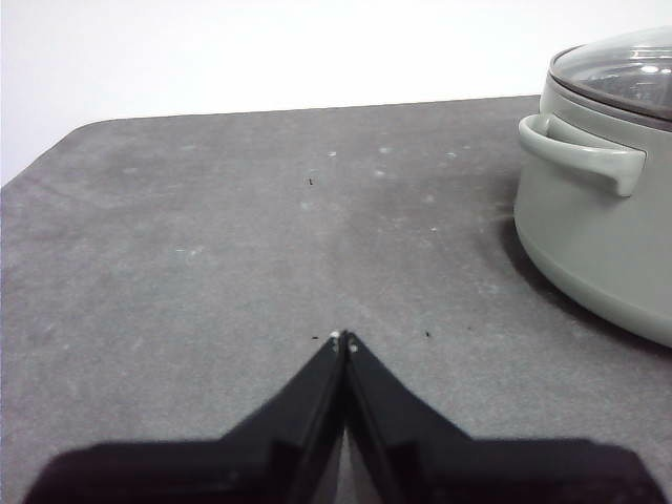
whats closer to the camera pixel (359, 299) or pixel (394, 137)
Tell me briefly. pixel (359, 299)
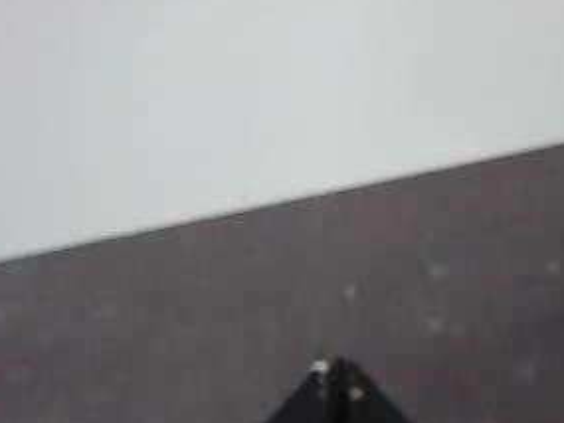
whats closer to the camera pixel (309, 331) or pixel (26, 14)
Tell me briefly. pixel (309, 331)
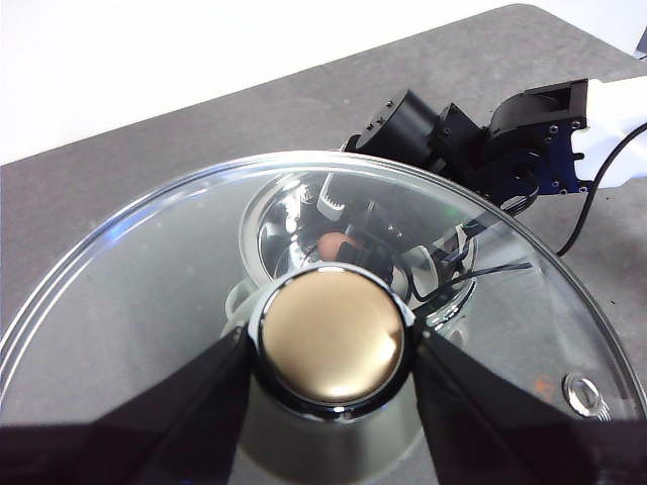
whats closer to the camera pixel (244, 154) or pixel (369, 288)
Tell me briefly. pixel (369, 288)
